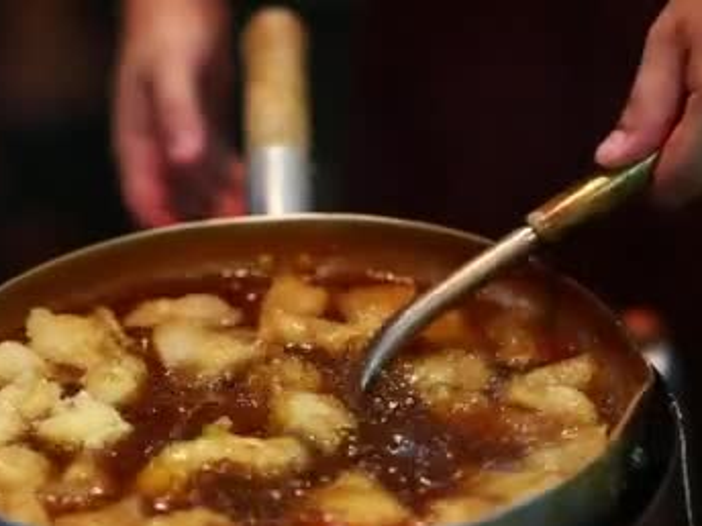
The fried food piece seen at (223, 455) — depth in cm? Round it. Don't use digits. One hundred fifteen centimetres
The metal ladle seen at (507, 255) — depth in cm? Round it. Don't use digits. One hundred eighteen centimetres
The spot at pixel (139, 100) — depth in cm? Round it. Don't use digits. One hundred fifty centimetres
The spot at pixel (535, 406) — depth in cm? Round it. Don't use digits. One hundred seventeen centimetres
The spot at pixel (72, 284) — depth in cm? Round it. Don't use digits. One hundred twenty-nine centimetres
